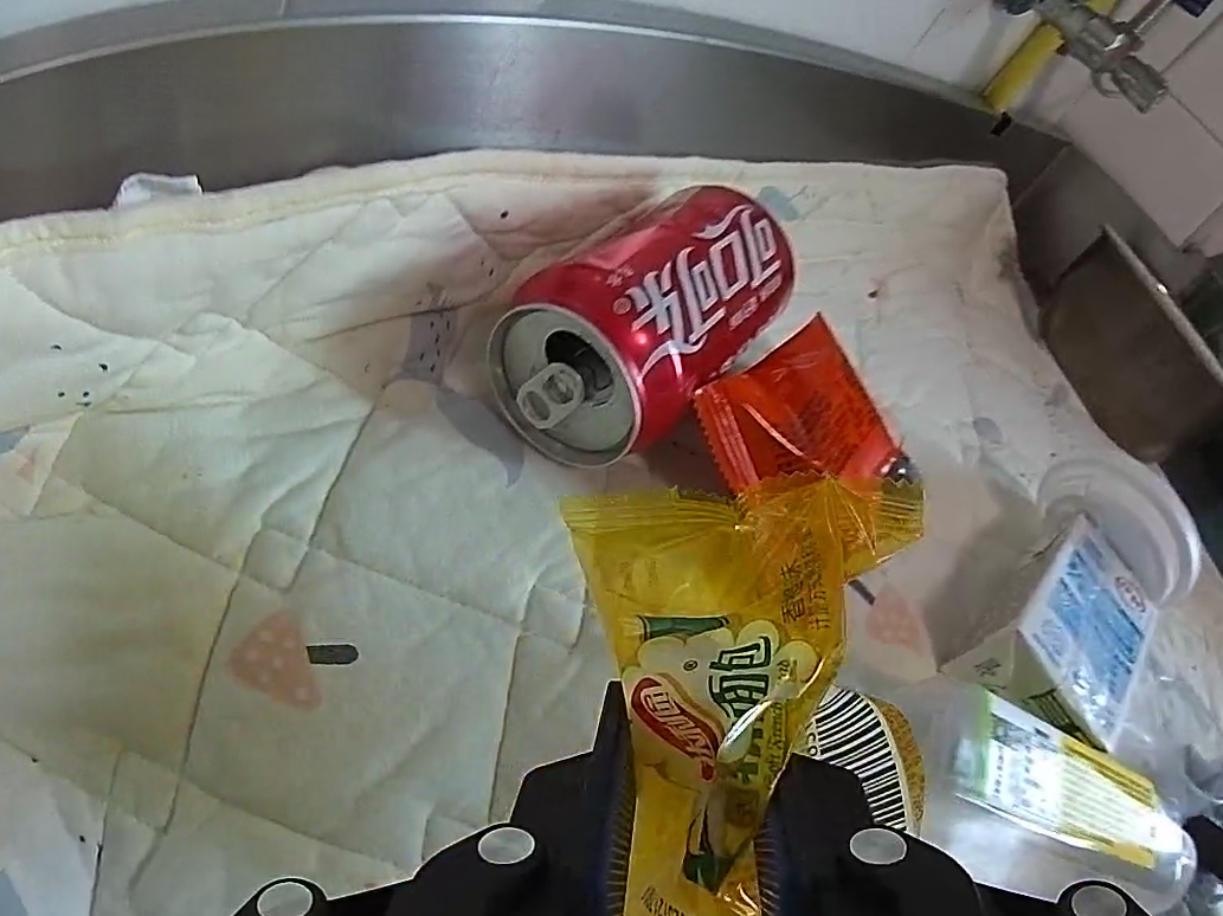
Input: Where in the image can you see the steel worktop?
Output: x=449, y=75
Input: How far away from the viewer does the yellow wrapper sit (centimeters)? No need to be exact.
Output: It's roughly 10 cm from the lens.
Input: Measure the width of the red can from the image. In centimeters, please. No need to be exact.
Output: Looks like 5 cm.
